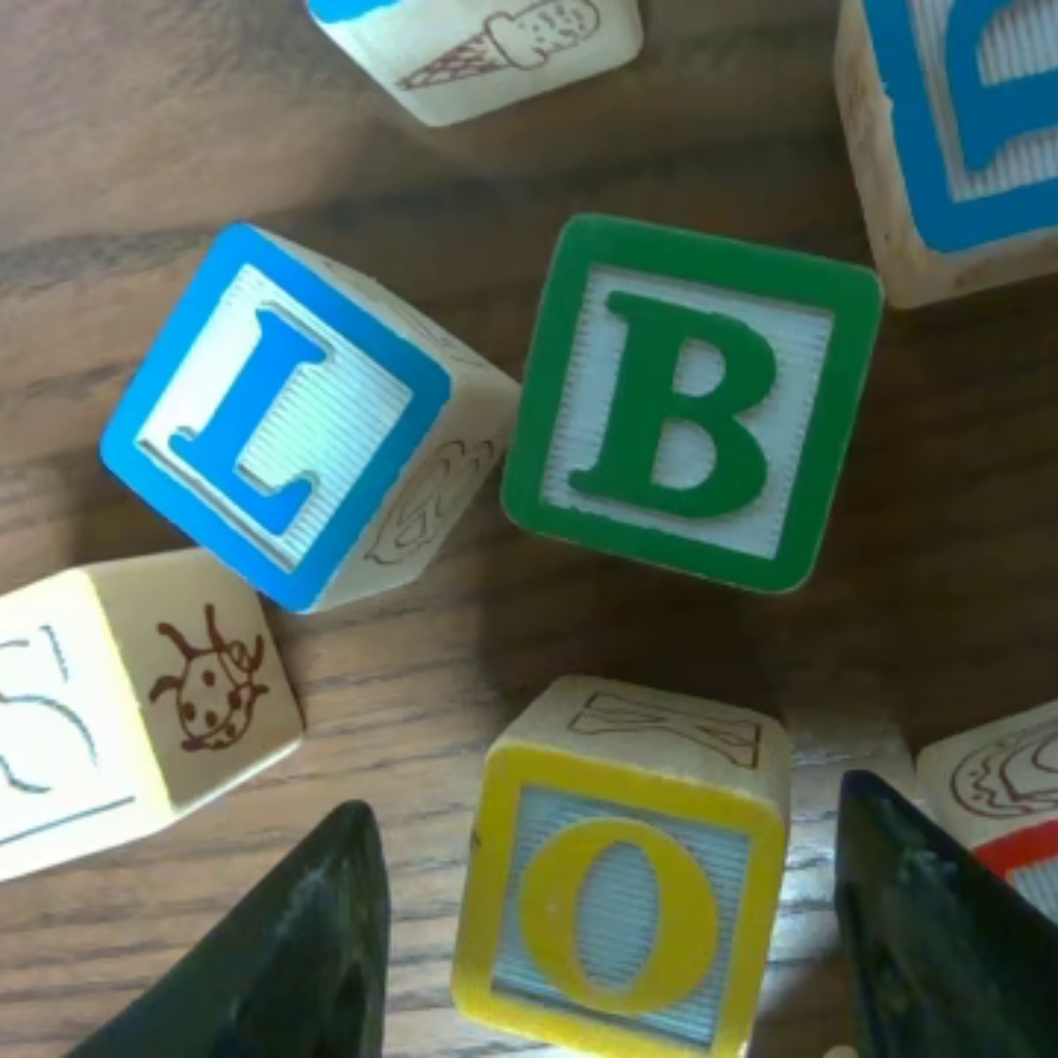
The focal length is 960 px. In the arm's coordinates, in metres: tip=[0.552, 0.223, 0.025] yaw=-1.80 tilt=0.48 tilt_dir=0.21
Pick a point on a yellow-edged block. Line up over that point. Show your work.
Yellow-edged block: pixel (627, 865)
Spot straight below the gripper: (579, 874)
Gap right in the image ≈ 0.006 m
Gap up in the image ≈ 0.002 m
Image right, in the arm's axes = (cos(yaw), sin(yaw)) = (cos(-1.80), sin(-1.80)) = (-0.227, -0.974)
Image up, in the arm's axes = (-sin(yaw), cos(yaw)) = (0.974, -0.227)
Move = gap right × image right + gap up × image up = 0.006 × (-0.227, -0.974) + 0.002 × (0.974, -0.227) = (0.001, -0.006) m
New position = tip + move = (0.552, 0.223) + (0.001, -0.006) = (0.553, 0.217) m
Distance to move = √(0.001² + (-0.006)²) = 0.006 m
Already lined up (within 0.02 m)? 0.006 < 0.02, so yes
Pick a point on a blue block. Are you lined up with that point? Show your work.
Blue block: pixel (280, 383)
Spot straight below the gripper: (579, 874)
Gap right in the image ≈ -0.029 m
Gap up in the image ≈ 0.049 m
Image right, in the arm's axes = (cos(yaw), sin(yaw)) = (cos(-1.80), sin(-1.80)) = (-0.227, -0.974)
Image up, in the arm's axes = (-sin(yaw), cos(yaw)) = (0.974, -0.227)
Move = gap right × image right + gap up × image up = -0.029 × (-0.227, -0.974) + 0.049 × (0.974, -0.227) = (0.054, 0.017) m
New position = tip + move = (0.552, 0.223) + (0.054, 0.017) = (0.606, 0.240) m
Distance to move = √(0.054² + 0.017²) = 0.057 m
Lined up (within 0.02 m)? 0.057 ≥ 0.02, so no
